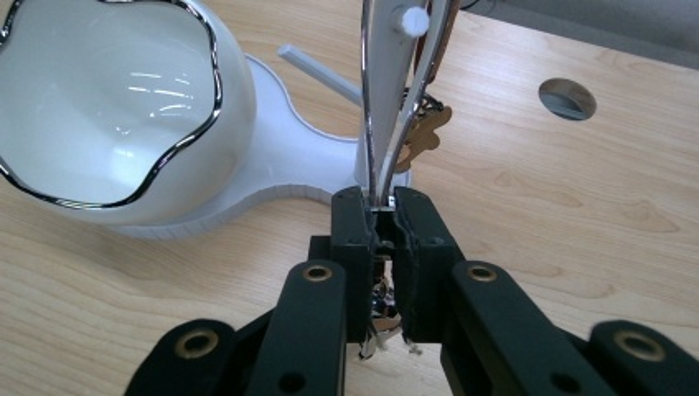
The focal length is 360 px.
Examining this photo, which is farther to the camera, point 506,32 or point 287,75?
point 506,32

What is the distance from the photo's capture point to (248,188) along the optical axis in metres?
0.235

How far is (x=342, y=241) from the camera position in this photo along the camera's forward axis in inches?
3.16

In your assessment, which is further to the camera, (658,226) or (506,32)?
(506,32)

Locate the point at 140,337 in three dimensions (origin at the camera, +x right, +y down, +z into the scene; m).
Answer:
(-0.117, 0.079, 0.201)

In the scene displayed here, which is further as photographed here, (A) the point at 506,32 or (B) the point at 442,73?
(A) the point at 506,32

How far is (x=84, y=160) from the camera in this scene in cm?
21.9

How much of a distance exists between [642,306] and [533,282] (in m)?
0.068

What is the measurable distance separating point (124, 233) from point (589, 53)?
1.377 feet

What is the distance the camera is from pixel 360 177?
0.770 ft

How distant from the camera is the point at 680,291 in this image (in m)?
0.230

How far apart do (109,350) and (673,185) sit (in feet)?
1.303

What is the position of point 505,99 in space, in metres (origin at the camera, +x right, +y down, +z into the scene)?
(0.133, -0.083, 0.304)

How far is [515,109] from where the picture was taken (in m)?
0.299

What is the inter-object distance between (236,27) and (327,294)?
33.2 cm

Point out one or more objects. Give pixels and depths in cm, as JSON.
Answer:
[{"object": "brownish trinket", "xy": [422, 141], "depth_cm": 21.6}, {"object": "white base plate", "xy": [289, 177], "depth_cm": 24.2}, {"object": "small white peg", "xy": [409, 20], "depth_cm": 7.3}]

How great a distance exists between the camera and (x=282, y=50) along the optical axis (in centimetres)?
16.3

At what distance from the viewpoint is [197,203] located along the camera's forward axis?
19.5 cm
